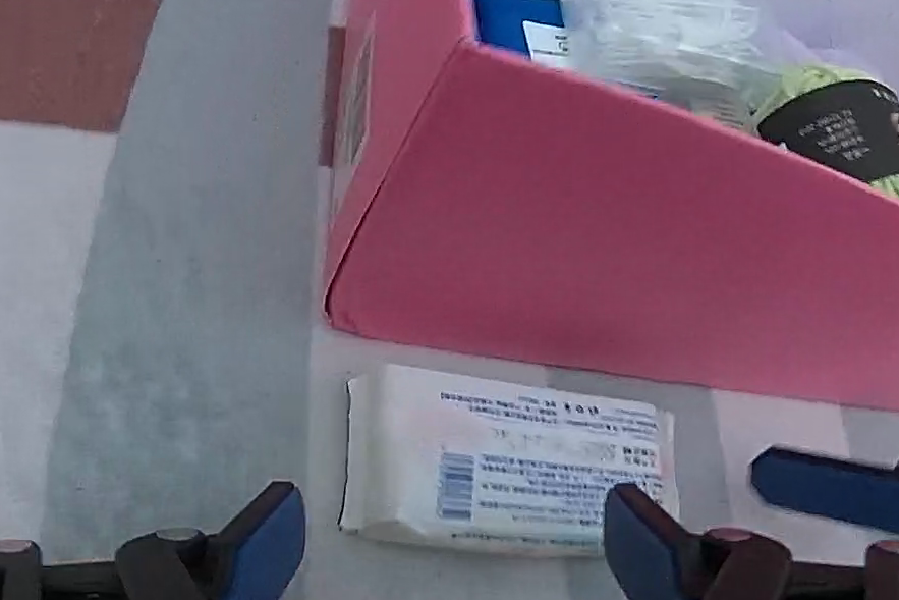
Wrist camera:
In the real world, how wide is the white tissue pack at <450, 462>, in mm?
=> roughly 43 mm
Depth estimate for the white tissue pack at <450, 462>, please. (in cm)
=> It's about 18 cm away.
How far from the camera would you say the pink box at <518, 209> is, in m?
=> Roughly 0.15 m from the viewpoint.
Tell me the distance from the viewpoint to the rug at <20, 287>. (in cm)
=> Approximately 18 cm.
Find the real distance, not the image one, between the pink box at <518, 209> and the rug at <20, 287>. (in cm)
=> approx 13 cm
